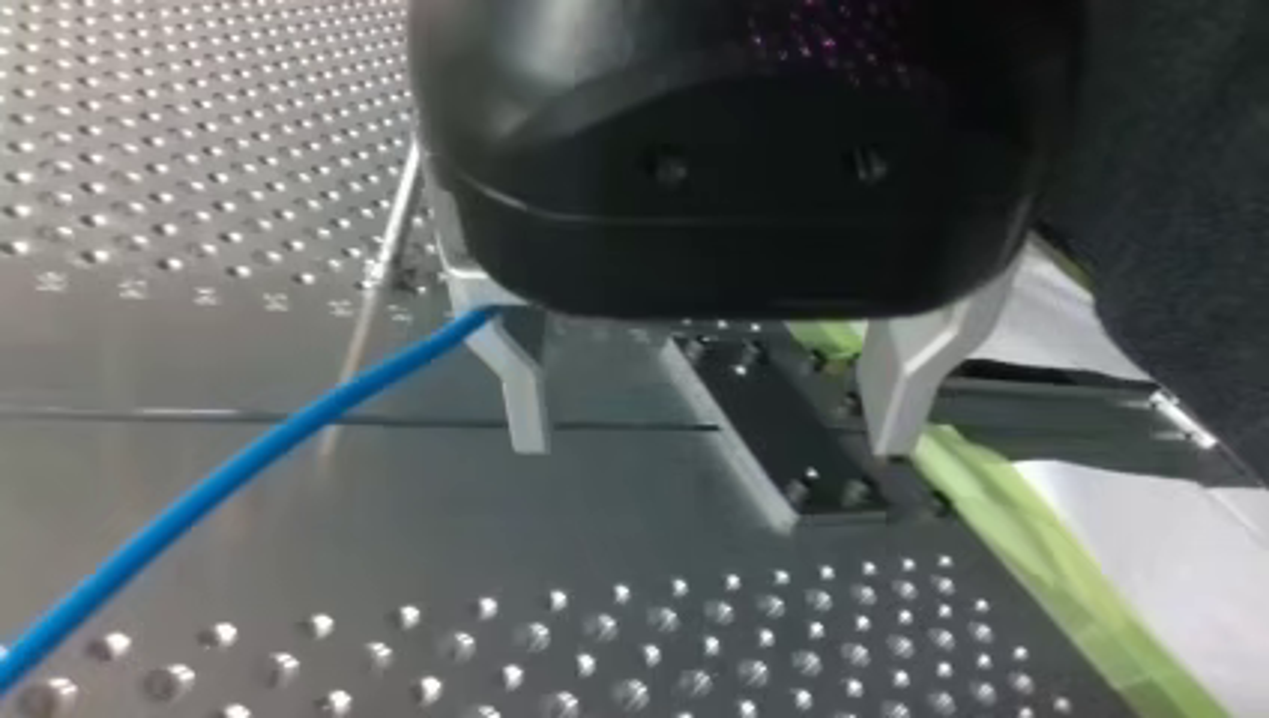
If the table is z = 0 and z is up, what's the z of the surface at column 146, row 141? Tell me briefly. It's 0.000 m up.
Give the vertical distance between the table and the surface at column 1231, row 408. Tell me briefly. It's 0.018 m up.
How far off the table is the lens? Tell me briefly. It's 0.172 m up.
